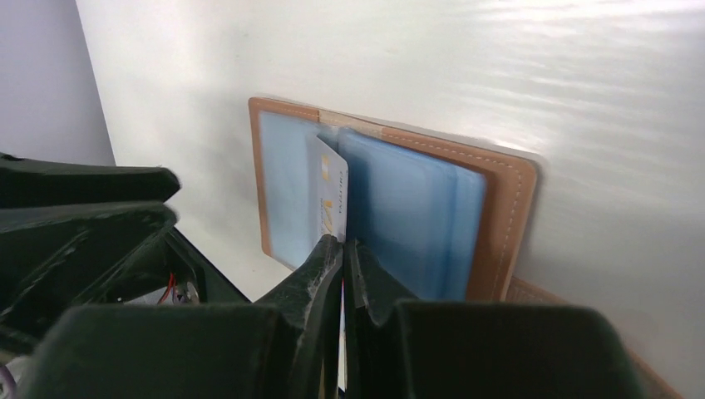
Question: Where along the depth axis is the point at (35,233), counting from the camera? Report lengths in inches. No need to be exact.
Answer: 6 in

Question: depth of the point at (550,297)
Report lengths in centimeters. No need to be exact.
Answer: 11 cm

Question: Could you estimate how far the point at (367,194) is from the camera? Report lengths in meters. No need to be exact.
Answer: 0.15 m

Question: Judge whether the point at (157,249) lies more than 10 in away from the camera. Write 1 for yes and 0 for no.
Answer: 1

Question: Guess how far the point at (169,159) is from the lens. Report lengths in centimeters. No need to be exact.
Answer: 37 cm

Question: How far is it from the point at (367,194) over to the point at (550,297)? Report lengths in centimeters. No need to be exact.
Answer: 7 cm

